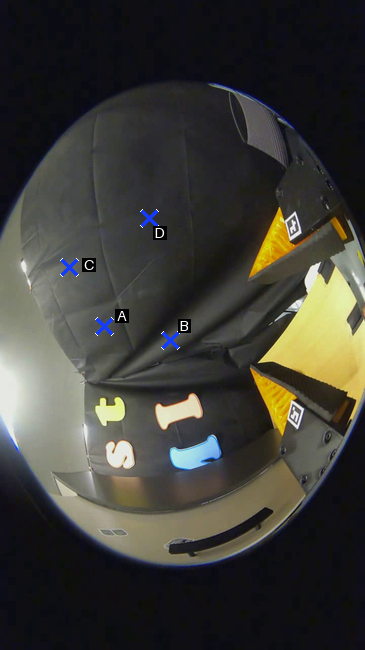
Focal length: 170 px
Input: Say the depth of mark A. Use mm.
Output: 672 millimetres
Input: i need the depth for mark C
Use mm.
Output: 438 millimetres
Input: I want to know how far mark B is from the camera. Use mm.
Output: 865 millimetres
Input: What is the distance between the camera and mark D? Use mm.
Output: 423 millimetres
